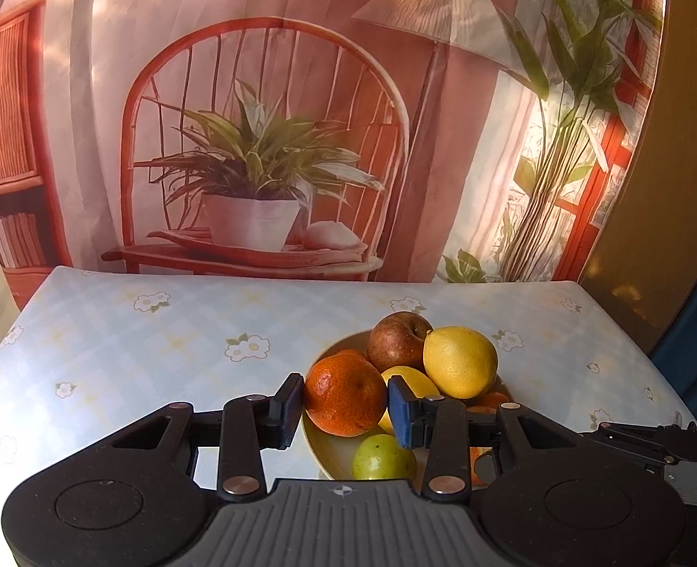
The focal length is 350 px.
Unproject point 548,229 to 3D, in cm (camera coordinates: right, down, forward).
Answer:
(39.0, -10.9, 59.9)

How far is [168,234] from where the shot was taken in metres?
0.482

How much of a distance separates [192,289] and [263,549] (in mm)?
389

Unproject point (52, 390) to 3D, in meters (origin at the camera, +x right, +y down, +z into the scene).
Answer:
(-0.281, 0.098, 0.230)

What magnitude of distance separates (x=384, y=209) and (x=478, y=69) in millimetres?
260

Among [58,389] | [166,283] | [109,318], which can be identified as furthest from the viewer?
[166,283]

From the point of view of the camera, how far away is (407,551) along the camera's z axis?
0.137ft

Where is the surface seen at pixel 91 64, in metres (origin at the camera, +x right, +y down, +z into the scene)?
(-0.332, -0.291, 0.293)

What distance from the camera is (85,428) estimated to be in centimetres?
21.6

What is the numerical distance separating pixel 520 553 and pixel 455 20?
1.709 ft

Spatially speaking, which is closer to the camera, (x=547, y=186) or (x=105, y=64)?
(x=105, y=64)

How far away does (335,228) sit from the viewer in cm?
52.1

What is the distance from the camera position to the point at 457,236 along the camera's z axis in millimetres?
589

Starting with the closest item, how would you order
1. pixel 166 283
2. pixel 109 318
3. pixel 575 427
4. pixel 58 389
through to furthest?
pixel 58 389, pixel 575 427, pixel 109 318, pixel 166 283

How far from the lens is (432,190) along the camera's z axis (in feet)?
1.710

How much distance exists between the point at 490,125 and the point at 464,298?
26.8 centimetres

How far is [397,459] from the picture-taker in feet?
0.690

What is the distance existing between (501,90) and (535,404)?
0.429 m

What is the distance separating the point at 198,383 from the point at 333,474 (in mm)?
149

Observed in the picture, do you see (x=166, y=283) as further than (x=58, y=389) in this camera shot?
Yes

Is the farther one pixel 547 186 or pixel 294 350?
pixel 547 186

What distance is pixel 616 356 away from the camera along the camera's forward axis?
406 mm

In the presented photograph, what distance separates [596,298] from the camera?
0.685 m
